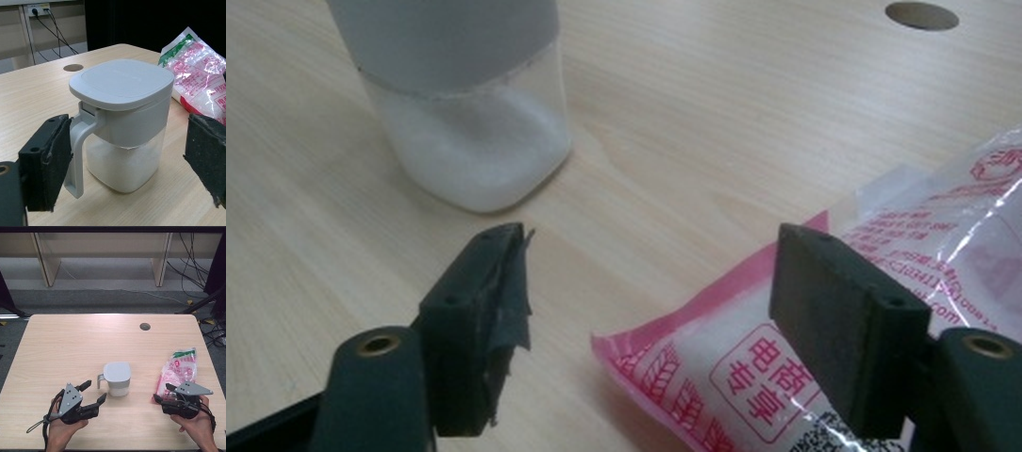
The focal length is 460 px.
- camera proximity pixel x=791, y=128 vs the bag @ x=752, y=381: the bag @ x=752, y=381
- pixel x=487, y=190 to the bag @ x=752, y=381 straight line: 13.6 centimeters
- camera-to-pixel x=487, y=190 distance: 20.2 centimeters
